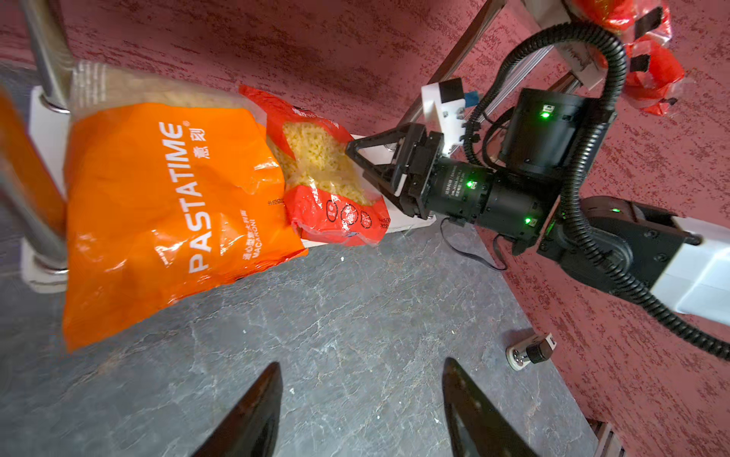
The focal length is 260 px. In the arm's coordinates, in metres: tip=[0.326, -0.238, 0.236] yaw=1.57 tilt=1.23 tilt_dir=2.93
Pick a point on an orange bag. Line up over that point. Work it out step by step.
Orange bag: pixel (178, 224)
Where the gripper would land: (237, 429)
Gap right in the picture ≈ -0.095 m
Gap up in the picture ≈ 0.100 m
Picture right, in the arm's axes = (cos(yaw), sin(yaw)) = (cos(1.57), sin(1.57)) = (0.001, 1.000)
Picture up, in the arm's axes = (-sin(yaw), cos(yaw)) = (-1.000, 0.001)
Move = gap right × picture right + gap up × picture up = -0.095 × (0.001, 1.000) + 0.100 × (-1.000, 0.001) = (-0.100, -0.095) m
Target = tip + move = (0.326, -0.238) + (-0.100, -0.095) = (0.226, -0.333) m
Length of the move = √((-0.100)² + (-0.095)²) = 0.138 m
Lined up before the move (within 0.02 m)? 0.138 ≥ 0.02, so no
